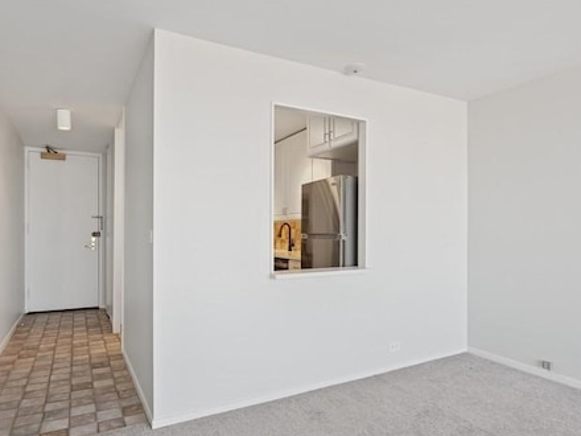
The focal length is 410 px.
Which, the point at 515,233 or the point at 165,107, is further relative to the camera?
the point at 515,233

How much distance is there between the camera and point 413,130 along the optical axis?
3.65 metres

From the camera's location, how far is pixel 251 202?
109 inches

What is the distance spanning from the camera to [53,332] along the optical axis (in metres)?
4.63

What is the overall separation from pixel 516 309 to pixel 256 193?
2.51m

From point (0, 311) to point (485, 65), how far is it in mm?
4733

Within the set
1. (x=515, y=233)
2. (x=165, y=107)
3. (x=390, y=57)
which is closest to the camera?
(x=165, y=107)

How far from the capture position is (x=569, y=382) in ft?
10.3

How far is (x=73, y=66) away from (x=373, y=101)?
2323mm

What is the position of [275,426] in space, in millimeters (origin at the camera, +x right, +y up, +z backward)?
(-93, -1263, -2414)

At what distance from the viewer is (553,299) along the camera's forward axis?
329 centimetres

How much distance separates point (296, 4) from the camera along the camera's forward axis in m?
2.28

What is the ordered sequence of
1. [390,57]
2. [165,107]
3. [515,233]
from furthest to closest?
[515,233], [390,57], [165,107]

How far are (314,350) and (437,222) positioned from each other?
1694mm

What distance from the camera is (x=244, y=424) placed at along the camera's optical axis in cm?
243

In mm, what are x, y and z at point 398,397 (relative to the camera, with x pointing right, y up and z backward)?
(766, -1279, -2873)

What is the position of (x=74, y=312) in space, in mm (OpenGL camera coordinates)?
(-3130, -1373, -5761)

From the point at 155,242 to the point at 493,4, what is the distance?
2.34 metres

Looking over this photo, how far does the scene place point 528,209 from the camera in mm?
3490

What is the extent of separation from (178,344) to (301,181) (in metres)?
3.02

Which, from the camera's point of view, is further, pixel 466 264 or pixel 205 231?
pixel 466 264

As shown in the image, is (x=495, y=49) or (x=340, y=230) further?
(x=340, y=230)

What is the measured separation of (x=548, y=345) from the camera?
3.30 m
